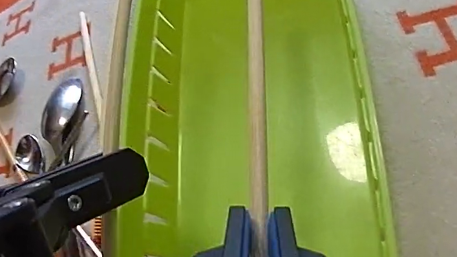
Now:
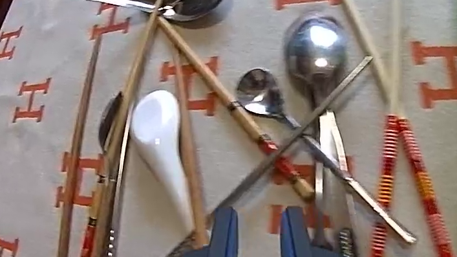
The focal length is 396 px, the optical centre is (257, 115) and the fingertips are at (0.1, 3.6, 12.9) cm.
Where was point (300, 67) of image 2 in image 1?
[47, 129]
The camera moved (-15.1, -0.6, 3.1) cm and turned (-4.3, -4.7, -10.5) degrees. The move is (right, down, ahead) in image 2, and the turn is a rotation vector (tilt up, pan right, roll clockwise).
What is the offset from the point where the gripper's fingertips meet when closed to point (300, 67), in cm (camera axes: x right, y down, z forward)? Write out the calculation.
Same point in image 1: (47, 129)
Lens distortion: too large to triangulate
Estimated depth: about 23.7 cm
Right of the camera = (x - centre x) * depth / focal length = (300 - 257) * 23.7 / 396 = 2.6 cm
Down from the camera = (y - centre y) * depth / focal length = (67 - 115) * 23.7 / 396 = -2.9 cm
From the fingertips = (right, down, depth) - fingertips = (2.6, -2.9, 23.7) - (0.1, 3.6, 12.9) = (2.5, -6.5, 10.8) cm
Between the fingers? no
